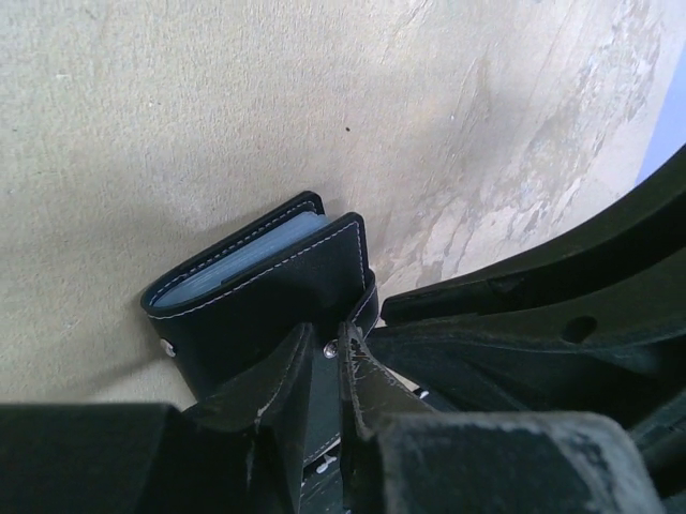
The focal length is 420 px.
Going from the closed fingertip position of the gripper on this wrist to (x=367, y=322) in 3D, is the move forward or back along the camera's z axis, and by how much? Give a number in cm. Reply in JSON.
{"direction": "forward", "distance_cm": 2.3}

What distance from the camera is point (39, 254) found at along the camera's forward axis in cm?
10.5

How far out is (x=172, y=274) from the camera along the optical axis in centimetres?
12.9

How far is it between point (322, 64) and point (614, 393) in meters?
0.136

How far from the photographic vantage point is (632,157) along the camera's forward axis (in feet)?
1.474

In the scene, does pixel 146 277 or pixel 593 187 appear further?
pixel 593 187

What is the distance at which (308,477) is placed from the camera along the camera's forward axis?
0.225 metres

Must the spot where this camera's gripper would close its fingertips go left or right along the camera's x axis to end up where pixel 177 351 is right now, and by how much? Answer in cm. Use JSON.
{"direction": "left", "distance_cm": 4.5}

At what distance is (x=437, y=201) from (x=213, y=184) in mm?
127

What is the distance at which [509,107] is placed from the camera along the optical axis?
0.237 meters

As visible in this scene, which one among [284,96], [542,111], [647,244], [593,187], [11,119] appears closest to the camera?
[11,119]

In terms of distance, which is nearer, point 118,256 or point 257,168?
point 118,256

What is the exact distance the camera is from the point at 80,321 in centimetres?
11.8

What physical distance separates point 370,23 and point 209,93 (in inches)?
2.68

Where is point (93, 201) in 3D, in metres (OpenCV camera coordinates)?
(-0.067, -0.016, 0.109)

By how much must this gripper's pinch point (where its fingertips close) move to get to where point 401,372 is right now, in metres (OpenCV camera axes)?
(0.028, 0.018, 0.010)

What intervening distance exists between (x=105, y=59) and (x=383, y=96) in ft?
0.329

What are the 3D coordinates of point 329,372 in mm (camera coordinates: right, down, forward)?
(-8, 47, 175)

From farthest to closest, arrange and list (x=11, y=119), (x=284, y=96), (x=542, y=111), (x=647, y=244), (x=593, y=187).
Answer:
(x=593, y=187)
(x=542, y=111)
(x=284, y=96)
(x=647, y=244)
(x=11, y=119)

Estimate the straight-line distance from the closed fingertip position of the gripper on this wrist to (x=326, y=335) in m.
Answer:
0.016

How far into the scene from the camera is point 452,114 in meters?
0.202

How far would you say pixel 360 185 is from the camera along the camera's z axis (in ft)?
0.577

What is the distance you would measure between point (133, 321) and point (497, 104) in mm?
206

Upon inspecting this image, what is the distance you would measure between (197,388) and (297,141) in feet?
0.298

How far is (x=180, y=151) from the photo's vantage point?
4.71 inches

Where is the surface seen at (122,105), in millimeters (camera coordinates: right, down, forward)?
(-58, -40, 106)

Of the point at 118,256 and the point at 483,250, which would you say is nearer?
the point at 118,256
